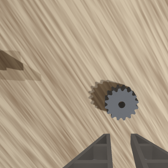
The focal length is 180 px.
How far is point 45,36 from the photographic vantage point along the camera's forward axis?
182 millimetres

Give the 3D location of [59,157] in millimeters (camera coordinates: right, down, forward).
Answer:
(-29, 87, 212)

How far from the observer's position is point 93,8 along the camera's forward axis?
17.0 centimetres

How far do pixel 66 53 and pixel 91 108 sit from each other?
0.213ft

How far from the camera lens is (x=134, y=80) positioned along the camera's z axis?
0.182 meters

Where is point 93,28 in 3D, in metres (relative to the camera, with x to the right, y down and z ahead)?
(0.010, -0.055, 0.175)

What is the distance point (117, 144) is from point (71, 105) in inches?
2.77

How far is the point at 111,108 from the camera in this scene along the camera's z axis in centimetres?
17.4

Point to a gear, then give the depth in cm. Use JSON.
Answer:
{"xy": [122, 106], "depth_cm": 17.6}

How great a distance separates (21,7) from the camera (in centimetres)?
17.8

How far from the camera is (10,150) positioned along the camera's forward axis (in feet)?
0.709

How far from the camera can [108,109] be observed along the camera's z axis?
0.175 m

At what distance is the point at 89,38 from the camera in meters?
0.177
